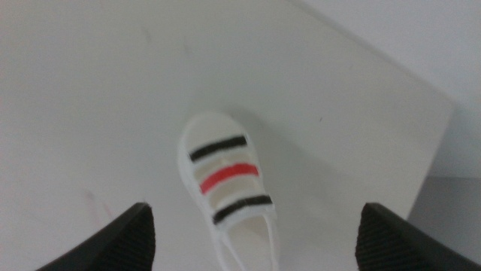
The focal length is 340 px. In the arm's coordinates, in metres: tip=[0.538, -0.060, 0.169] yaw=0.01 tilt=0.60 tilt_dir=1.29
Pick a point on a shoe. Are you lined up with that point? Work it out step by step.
Shoe: pixel (227, 184)
Spot straight below the gripper: (218, 222)
Gap right in the image ≈ 0.005 m
Gap up in the image ≈ 0.024 m
Image right, in the arm's axes = (cos(yaw), sin(yaw)) = (cos(0.01), sin(0.01)) = (1.000, 0.010)
Image up, in the arm's axes = (-sin(yaw), cos(yaw)) = (-0.010, 1.000)
Move = gap right · image right + gap up · image up = 0.005 · (1.000, 0.010) + 0.024 · (-0.010, 1.000) = (0.005, 0.024) m
Target = tip + move = (0.538, -0.060) + (0.005, 0.024) = (0.543, -0.036) m
Distance to move = √(0.005² + 0.024²) = 0.025 m
Lined up (within 0.02 m)? 0.025 ≥ 0.02, so no
